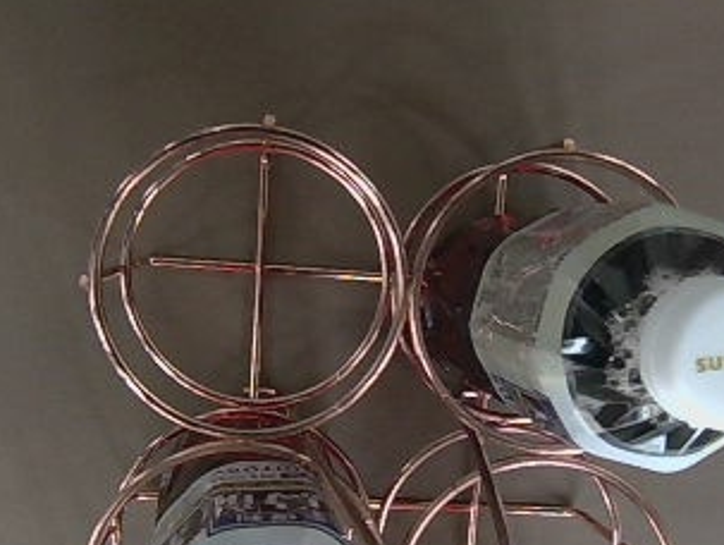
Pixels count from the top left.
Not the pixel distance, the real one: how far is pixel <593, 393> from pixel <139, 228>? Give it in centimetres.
Approximately 20.9 centimetres.

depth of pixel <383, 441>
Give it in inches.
Approximately 16.8 inches.

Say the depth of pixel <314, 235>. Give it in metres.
Approximately 0.422 metres.

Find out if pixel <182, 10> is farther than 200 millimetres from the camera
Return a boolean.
True

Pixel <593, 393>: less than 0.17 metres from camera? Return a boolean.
False

